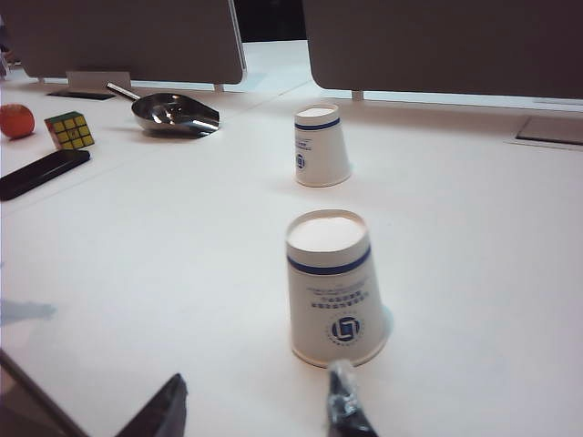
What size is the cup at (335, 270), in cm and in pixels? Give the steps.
Physical size ≈ 9.9 cm
Edges: (332, 209), (341, 358)
Apparent size = √((341 - 332)² + (358 - 209)²) = 149 px
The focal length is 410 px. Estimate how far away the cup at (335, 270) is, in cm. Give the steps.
Distance = focal length × physical size / apparent size = 410 × 9.9 / 149 = 27.2 cm
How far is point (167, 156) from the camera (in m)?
0.687
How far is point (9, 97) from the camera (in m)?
1.375
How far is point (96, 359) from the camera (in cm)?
31.3
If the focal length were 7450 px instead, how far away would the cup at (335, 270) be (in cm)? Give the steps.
Distance = focal length × physical size / apparent size = 7450 × 9.9 / 149 = 495.0 cm
